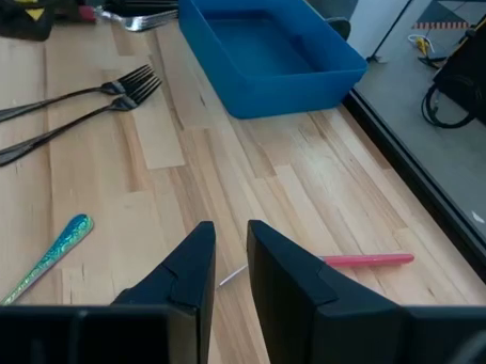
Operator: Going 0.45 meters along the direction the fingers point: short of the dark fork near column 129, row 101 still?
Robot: No
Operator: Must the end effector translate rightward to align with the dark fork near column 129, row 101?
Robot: No
